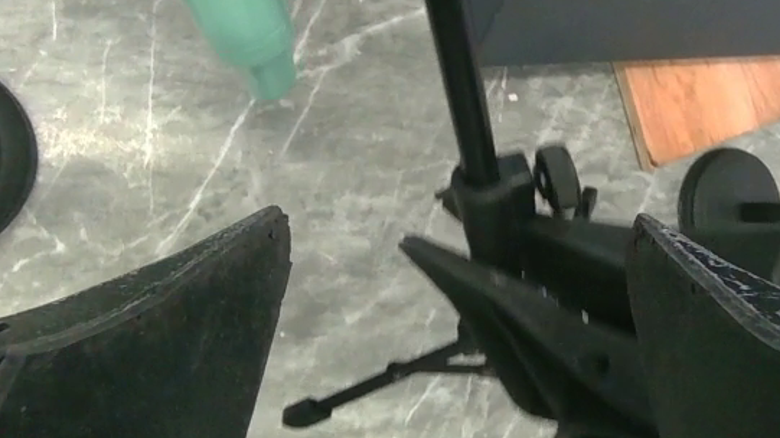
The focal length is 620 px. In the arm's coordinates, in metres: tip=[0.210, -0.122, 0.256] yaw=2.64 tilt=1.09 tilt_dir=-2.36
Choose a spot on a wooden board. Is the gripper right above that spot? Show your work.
Wooden board: pixel (698, 101)
Spot straight below the gripper: (271, 223)
Error right in the picture ≈ 0.328 m
Error up in the picture ≈ 0.106 m
Picture right, in the arm's axes = (cos(yaw), sin(yaw)) = (cos(2.64), sin(2.64)) = (-0.877, 0.481)
Picture up, in the arm's axes = (-sin(yaw), cos(yaw)) = (-0.481, -0.877)
Move = error right × picture right + error up × picture up = 0.328 × (-0.877, 0.481) + 0.106 × (-0.481, -0.877) = (-0.339, 0.065) m
Target = tip + move = (0.210, -0.122) + (-0.339, 0.065) = (-0.129, -0.057) m
Length of the move = √((-0.339)² + 0.065²) = 0.345 m
Lined up (within 0.02 m)? 0.345 ≥ 0.02, so no
